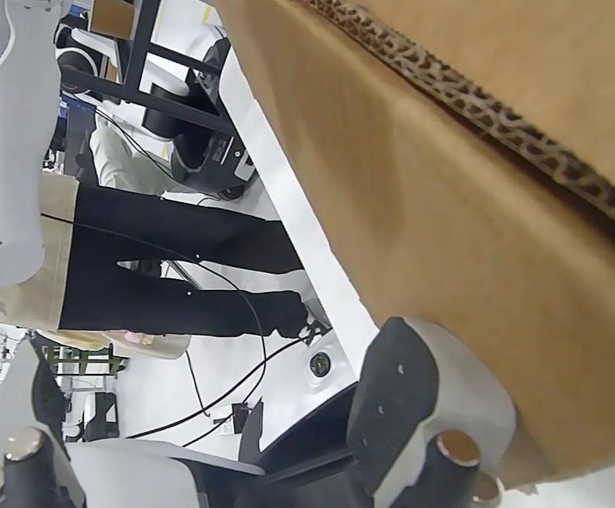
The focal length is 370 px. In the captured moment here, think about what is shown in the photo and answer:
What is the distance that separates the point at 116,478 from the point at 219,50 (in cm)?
128.4

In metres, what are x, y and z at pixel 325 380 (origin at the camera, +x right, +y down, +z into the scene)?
(0.032, 0.252, 0.694)

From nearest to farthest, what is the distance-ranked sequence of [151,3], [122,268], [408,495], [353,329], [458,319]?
[408,495], [458,319], [353,329], [151,3], [122,268]

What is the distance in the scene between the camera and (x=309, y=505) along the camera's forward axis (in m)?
0.62

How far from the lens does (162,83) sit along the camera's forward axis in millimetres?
1213

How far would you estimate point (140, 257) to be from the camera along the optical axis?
813mm

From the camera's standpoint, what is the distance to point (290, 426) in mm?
713

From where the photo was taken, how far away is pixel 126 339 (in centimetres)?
122.7

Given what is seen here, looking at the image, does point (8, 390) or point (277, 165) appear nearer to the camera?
point (8, 390)

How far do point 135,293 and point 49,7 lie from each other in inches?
24.37

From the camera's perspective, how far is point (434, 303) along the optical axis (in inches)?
3.96

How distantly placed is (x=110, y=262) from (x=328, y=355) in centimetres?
51.7

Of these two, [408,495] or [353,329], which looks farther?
[353,329]

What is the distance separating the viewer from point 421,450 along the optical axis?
0.235 ft

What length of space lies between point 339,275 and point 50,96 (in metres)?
0.36

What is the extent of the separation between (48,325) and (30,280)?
11.1 cm

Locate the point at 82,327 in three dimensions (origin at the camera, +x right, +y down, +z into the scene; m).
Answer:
(-0.508, 0.172, 0.740)

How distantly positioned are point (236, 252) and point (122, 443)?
59.6 cm

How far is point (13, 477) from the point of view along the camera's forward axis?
0.187 feet

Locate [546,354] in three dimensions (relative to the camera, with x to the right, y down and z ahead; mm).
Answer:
(43, 19, 70)

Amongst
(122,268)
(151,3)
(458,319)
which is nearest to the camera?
(458,319)

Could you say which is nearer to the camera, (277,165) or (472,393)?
(472,393)

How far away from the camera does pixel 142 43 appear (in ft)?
2.00
